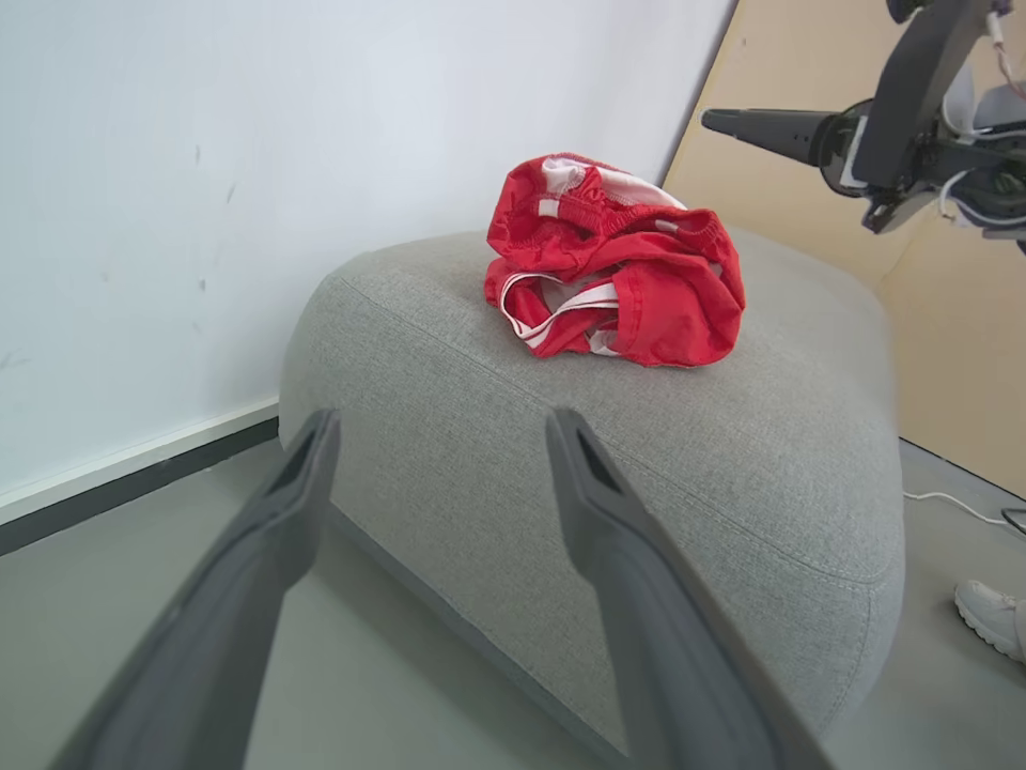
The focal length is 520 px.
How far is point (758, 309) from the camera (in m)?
0.57
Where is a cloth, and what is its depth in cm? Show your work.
Location: (611, 276)
Opposite edges: (496, 252), (739, 269)
Size in pixels = √((739 - 496)² + (269 - 252)²) = 244 px
Real size ≈ 19.3 cm
Depth = focal length × real size / size in pixels = 520 × 19.3 / 244 = 41.1 cm
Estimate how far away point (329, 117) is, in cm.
53.6
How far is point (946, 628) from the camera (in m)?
0.75
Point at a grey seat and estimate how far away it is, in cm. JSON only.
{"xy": [749, 440], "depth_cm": 36.7}
